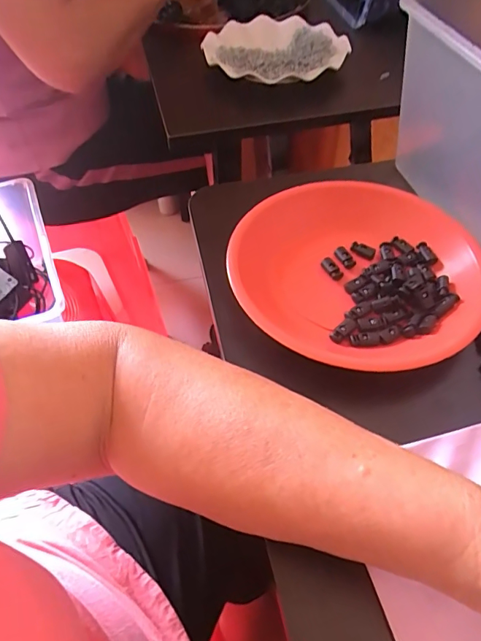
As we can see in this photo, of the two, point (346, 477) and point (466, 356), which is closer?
point (346, 477)

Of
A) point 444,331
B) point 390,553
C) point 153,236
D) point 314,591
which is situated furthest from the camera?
point 153,236

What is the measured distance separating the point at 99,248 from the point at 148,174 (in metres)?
0.187

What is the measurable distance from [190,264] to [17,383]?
1635 mm

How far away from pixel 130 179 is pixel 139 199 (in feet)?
0.211

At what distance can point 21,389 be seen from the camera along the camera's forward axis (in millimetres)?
209

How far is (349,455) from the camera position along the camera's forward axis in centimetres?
20.4

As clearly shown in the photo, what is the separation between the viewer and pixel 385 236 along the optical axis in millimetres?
389

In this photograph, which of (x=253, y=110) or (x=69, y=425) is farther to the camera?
(x=253, y=110)

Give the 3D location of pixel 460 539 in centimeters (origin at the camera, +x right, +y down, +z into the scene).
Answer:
(8.6, 8.6, 17.4)

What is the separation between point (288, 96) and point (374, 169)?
0.191 meters

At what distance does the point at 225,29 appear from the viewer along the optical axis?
0.620 meters

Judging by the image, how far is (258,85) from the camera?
562mm

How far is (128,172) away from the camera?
0.846 metres

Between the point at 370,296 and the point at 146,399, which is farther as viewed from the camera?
the point at 370,296

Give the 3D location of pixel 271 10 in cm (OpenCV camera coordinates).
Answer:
(4.9, -48.4, 70.6)

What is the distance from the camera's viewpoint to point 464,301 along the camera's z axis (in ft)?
1.087

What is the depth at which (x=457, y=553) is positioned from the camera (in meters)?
0.174

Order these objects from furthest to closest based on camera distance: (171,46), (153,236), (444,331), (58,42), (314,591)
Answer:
(153,236), (171,46), (58,42), (444,331), (314,591)

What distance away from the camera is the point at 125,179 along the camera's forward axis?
0.850 meters

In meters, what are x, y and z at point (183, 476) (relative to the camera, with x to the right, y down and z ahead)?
(-0.029, 0.081, 0.230)

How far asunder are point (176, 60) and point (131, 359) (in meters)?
0.740

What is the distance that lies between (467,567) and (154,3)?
2.447 ft
